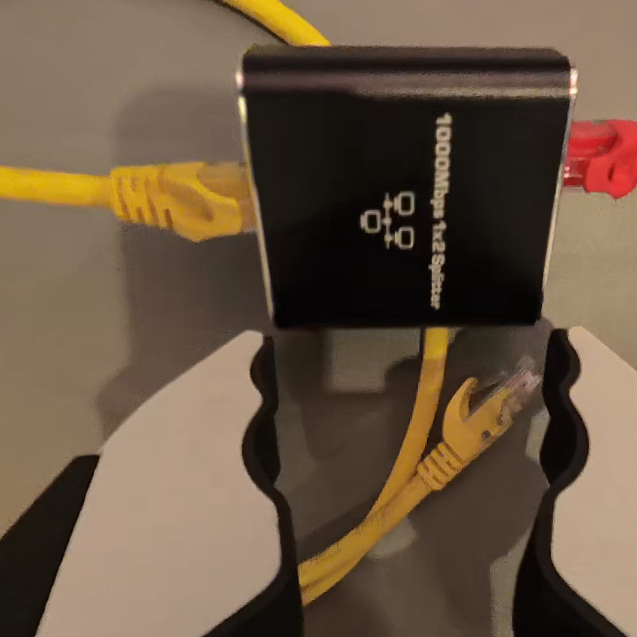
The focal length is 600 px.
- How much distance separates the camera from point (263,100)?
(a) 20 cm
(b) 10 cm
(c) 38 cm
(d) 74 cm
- b
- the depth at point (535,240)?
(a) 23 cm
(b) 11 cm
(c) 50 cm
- b
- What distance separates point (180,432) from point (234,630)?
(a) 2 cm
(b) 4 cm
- b
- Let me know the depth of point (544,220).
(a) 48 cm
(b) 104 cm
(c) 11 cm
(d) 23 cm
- c
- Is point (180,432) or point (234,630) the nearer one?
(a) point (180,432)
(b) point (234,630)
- b
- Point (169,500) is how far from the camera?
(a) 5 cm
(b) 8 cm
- b
